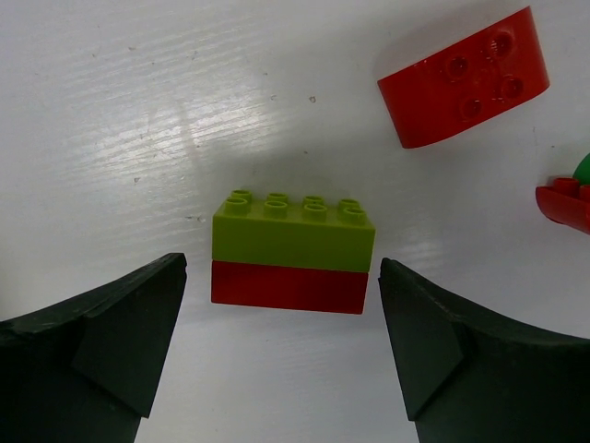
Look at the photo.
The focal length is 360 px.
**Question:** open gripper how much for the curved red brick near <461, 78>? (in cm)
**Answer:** 3.2 cm

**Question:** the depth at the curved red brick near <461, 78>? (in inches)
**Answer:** 5.4 in

